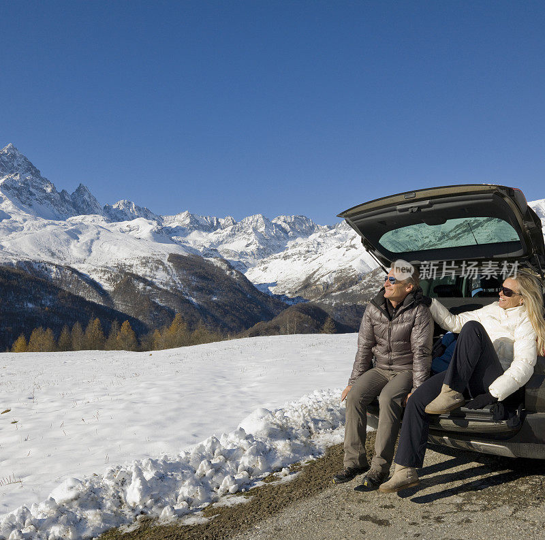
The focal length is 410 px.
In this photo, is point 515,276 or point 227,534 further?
point 515,276

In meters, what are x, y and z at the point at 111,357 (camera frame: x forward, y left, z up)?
(19.67, 7.71, -4.17)

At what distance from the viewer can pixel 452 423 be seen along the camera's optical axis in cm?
357

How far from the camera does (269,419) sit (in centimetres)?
548

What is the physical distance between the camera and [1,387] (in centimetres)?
1084

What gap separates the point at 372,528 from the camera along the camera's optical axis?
312 centimetres

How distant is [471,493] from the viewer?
356cm

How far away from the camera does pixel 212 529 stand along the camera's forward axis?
10.7 feet

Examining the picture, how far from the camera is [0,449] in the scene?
570 centimetres

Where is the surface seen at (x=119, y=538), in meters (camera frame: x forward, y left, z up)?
(3.23, 1.20, -2.12)

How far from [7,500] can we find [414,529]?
371 centimetres

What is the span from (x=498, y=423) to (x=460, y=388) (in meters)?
0.38

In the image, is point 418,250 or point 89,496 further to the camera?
point 418,250

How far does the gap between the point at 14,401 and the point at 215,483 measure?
23.1 feet

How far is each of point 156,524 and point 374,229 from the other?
3.79 meters

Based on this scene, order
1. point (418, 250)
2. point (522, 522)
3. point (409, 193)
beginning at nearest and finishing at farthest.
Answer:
1. point (522, 522)
2. point (409, 193)
3. point (418, 250)

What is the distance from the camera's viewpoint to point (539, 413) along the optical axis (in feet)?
11.0

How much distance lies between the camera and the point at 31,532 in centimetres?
319

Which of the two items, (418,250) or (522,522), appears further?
(418,250)

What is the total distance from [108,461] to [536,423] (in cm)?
445

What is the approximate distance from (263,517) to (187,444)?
7.62 ft

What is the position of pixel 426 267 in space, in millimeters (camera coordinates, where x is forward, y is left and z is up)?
(5535, -2078, 37)

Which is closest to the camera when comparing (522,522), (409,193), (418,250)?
(522,522)
